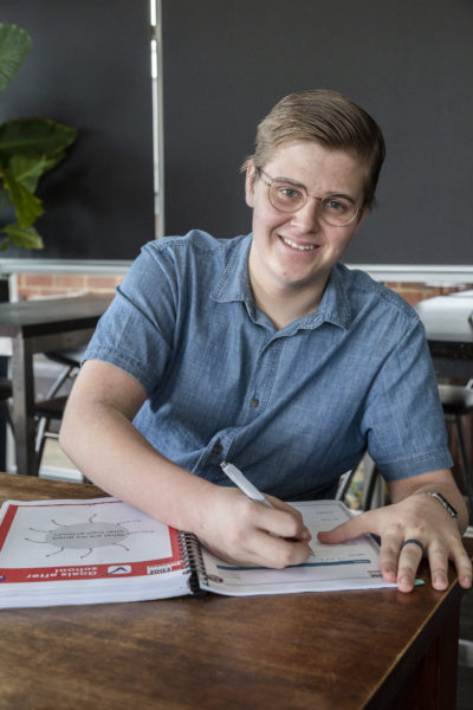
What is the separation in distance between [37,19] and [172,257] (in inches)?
113

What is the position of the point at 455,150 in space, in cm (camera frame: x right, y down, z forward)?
(86, -80, 288)

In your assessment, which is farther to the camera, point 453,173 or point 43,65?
point 43,65

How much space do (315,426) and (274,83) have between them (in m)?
2.33

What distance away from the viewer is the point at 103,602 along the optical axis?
0.72 meters

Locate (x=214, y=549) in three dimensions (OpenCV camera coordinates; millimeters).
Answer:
(-25, 222, 840)

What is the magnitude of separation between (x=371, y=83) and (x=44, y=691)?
113 inches

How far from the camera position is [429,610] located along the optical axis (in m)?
0.73

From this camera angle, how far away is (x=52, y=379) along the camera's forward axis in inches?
171

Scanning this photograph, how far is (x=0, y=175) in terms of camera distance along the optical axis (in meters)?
3.41

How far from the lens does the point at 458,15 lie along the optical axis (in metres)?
2.85

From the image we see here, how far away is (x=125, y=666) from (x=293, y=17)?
3.06 m

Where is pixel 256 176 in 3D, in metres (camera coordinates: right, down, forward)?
(0.03, -0.31, 1.26)

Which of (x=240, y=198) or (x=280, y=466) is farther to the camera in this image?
(x=240, y=198)

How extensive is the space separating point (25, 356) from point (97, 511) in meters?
1.48

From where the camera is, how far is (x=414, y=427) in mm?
1193

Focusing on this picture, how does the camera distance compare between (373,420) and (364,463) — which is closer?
(373,420)

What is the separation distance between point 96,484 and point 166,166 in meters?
2.61

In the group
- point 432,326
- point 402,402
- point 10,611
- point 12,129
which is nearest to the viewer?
point 10,611

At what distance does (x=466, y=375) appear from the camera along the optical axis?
2102 mm

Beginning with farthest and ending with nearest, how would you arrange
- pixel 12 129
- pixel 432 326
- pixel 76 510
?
pixel 12 129 → pixel 432 326 → pixel 76 510

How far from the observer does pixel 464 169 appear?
288 centimetres

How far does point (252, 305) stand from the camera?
1271mm
